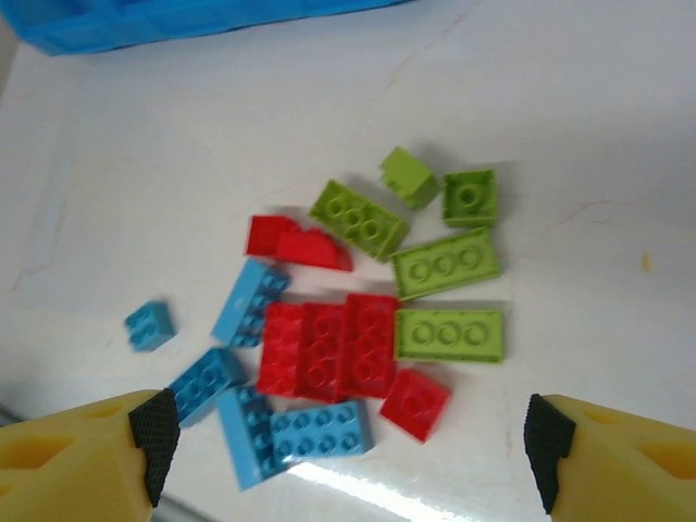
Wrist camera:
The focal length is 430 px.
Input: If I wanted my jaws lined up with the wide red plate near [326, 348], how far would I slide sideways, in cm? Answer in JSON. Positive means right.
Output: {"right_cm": -1.6}
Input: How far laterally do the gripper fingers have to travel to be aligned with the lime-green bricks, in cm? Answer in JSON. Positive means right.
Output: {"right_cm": 6.0}
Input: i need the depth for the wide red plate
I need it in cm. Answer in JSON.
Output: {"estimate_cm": 28.2}
